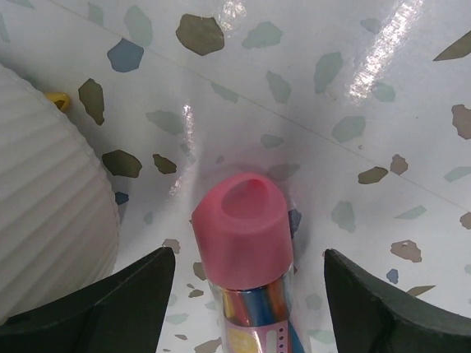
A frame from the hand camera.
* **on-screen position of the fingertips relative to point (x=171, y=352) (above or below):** Above.
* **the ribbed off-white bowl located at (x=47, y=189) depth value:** 10.1 cm.
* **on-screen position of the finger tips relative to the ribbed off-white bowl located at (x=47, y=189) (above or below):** Below.
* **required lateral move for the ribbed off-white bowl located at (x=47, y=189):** Left.
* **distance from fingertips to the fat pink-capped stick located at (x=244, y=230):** 2.7 cm.
